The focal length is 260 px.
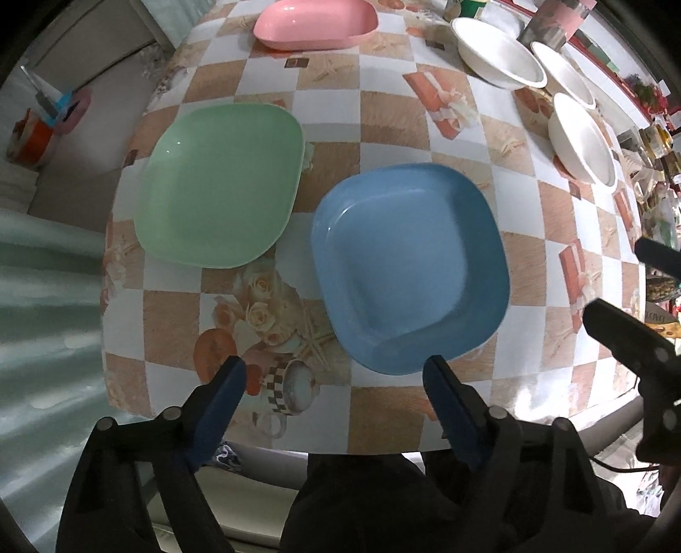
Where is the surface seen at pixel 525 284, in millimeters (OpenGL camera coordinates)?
(169, 5, -187)

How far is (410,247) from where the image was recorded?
0.186 metres

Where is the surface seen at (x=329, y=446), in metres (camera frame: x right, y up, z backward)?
(-0.004, -0.125, -0.183)

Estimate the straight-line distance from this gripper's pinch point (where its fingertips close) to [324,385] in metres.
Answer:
0.066

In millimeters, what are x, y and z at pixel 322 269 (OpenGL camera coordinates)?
(-7, 13, -166)

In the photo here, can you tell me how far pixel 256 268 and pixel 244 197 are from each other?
0.055 meters

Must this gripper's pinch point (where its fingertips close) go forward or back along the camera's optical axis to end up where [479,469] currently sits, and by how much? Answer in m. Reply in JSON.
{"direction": "back", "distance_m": 0.076}

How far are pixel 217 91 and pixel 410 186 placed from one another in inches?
8.44

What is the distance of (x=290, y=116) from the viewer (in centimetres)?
16.5

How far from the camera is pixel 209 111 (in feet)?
0.541

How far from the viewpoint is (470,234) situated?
182 mm

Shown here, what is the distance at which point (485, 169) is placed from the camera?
188mm

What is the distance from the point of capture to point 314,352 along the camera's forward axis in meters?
0.187

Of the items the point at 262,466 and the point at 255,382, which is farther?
the point at 262,466

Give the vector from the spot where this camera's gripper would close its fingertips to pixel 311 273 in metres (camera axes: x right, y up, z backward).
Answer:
(-0.016, 0.047, -0.058)

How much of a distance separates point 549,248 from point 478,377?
14.4 centimetres

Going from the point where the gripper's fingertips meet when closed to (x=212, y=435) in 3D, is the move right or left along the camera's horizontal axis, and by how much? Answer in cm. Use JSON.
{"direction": "left", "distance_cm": 4.2}

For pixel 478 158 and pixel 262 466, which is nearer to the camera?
pixel 478 158

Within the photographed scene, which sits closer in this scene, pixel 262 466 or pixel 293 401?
pixel 293 401

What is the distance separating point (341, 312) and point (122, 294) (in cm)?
20.2

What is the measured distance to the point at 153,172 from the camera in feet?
0.544

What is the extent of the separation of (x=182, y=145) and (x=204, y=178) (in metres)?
0.045

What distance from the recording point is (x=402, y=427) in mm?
184

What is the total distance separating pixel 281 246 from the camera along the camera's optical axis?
188 mm

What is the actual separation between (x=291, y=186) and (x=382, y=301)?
0.341 feet
